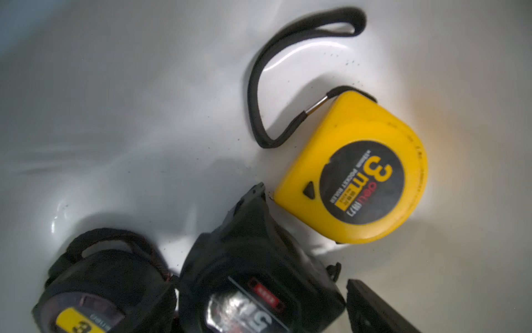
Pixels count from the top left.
Distance from the claw tips to the yellow tape measure seen at column 354, row 170 is estimated at seven centimetres.
